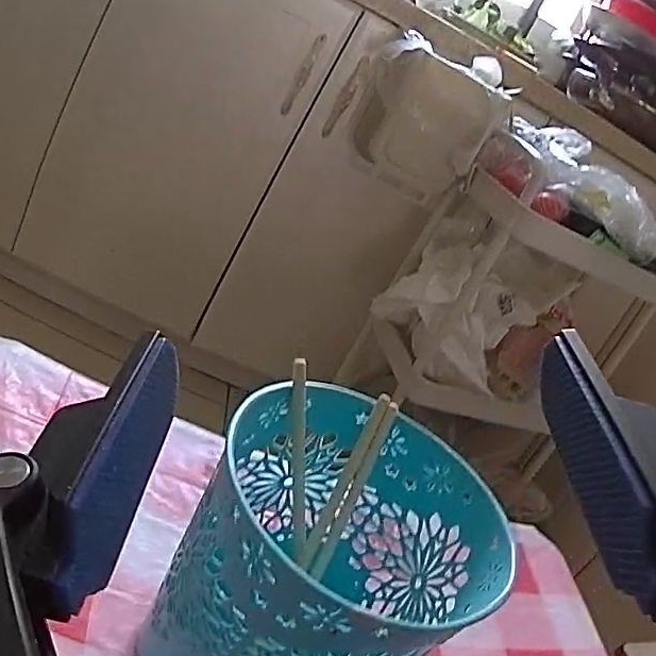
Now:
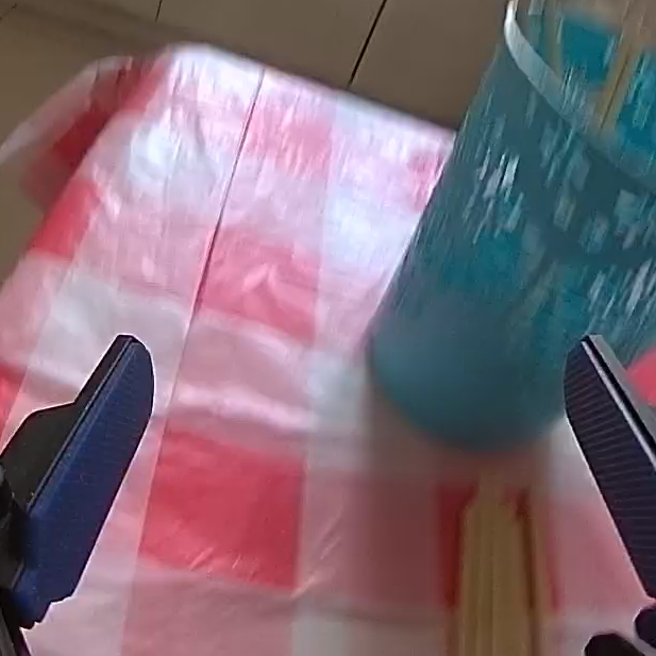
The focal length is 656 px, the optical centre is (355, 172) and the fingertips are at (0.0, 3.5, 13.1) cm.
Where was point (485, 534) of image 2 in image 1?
out of view
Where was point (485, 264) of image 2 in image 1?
[207, 618]
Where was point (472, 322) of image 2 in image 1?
out of view
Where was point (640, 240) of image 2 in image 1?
[327, 632]
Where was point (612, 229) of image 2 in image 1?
[300, 623]
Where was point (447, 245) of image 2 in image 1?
[181, 592]
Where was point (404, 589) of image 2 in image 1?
out of view
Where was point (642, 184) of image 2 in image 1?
[324, 596]
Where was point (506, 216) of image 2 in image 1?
[217, 593]
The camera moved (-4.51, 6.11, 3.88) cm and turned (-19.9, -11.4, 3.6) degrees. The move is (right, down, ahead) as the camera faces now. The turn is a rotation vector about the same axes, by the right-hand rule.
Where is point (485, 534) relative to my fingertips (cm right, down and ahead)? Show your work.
Same point in image 1: out of view, so can't triangulate
Depth ≈ 23.6 cm
Right of the camera ≈ 5.3 cm
Down from the camera ≈ 14.9 cm
Offset = (right, down, depth) - fingertips = (5.3, 14.9, 23.6) - (0.0, 3.5, 13.1) = (5.3, 11.4, 10.5) cm
Between the fingers? no
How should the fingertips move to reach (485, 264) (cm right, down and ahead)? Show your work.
Same point in image 1: (207, 618)
Lens distortion: too large to triangulate
Depth ≈ 21.5 cm
Right of the camera ≈ 4.4 cm
Down from the camera ≈ 3.1 cm
Offset = (right, down, depth) - fingertips = (4.4, 3.1, 21.5) - (0.0, 3.5, 13.1) = (4.4, -0.4, 8.4) cm
Between the fingers? no
